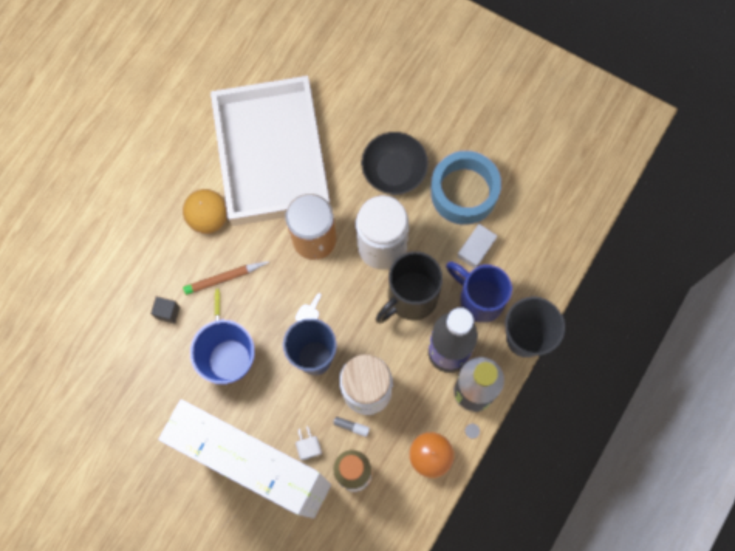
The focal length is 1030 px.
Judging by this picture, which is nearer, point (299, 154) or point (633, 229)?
point (299, 154)

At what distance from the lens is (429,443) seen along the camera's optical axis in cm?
140.2

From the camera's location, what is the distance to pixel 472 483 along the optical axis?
2134mm

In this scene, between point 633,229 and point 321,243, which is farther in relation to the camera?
point 633,229

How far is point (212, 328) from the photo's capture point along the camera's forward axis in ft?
4.708

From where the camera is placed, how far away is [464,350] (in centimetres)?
133.6

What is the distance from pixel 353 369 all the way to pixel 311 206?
23.2cm

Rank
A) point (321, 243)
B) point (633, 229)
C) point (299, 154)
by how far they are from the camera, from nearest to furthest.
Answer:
point (321, 243) < point (299, 154) < point (633, 229)

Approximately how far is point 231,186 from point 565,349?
0.951 meters

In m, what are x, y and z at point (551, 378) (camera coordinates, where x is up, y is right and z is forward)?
(-0.217, 0.390, 2.185)

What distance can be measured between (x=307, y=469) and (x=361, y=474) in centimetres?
16.8

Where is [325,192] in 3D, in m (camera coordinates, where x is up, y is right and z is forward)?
(0.121, -0.061, 1.507)

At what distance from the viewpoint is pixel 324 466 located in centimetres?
145.1

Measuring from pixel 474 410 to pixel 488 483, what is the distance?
0.736 meters

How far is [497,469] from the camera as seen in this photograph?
7.022 ft

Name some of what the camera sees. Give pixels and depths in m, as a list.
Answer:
- mug (482, 290): 1.505 m
- can (311, 226): 1.408 m
- block (166, 310): 1.466 m
- cup (534, 327): 1.490 m

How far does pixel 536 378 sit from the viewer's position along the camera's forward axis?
7.168 feet

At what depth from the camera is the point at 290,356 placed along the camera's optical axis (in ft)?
4.586
